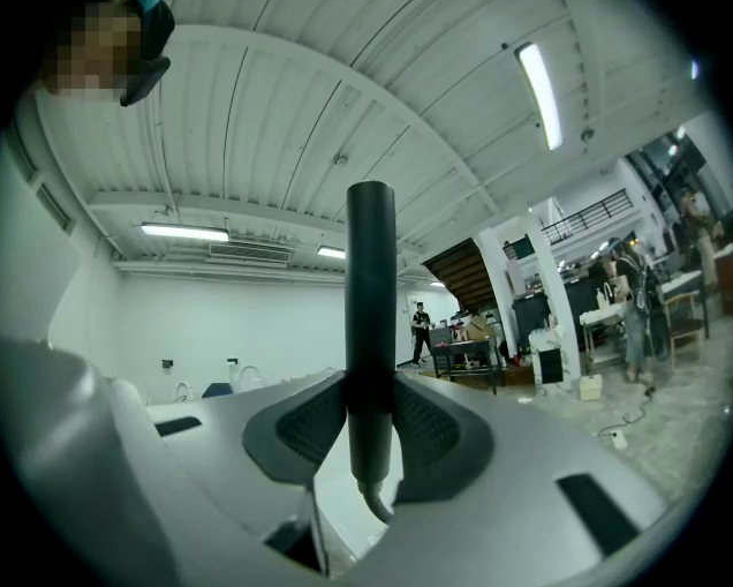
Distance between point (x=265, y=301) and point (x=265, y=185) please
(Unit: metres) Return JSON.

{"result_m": 2.11}

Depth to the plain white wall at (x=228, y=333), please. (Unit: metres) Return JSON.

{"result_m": 2.48}

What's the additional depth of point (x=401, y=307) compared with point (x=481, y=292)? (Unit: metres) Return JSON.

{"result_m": 1.04}

